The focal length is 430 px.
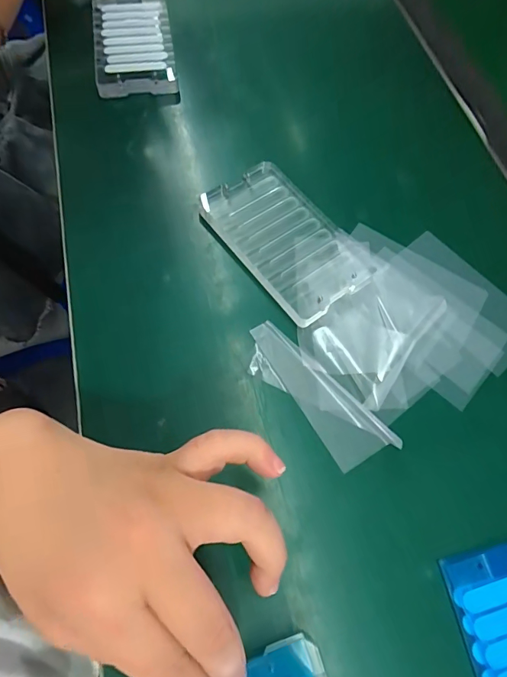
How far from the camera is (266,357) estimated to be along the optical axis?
0.273m

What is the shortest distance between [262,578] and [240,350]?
133 mm

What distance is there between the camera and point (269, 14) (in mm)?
478

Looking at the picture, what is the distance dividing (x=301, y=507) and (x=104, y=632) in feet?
0.386

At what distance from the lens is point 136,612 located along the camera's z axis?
0.498ft

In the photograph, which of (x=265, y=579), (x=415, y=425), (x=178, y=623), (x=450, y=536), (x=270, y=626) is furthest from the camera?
(x=415, y=425)

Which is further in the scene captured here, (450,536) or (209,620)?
(450,536)

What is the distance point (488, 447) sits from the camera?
25.7 cm

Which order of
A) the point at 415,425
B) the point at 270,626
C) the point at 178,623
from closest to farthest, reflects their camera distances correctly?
the point at 178,623
the point at 270,626
the point at 415,425

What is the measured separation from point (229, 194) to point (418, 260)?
5.72 inches

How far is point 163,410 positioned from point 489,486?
195 mm

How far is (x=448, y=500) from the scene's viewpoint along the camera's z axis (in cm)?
24.3

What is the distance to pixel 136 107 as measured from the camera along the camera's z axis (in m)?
0.357

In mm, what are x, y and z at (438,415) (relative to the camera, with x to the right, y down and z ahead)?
(114, 47, 264)

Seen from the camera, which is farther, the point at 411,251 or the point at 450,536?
the point at 411,251

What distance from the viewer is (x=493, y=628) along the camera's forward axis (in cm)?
21.5

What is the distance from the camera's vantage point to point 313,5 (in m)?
0.485

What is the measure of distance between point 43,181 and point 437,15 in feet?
1.685

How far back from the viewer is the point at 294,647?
199 millimetres

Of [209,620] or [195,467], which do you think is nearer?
[209,620]

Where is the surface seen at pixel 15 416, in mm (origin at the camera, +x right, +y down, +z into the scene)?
(-115, 37, 206)

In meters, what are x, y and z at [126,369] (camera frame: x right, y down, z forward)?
(-0.081, 0.020, 0.273)

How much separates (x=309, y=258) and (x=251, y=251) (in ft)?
0.132
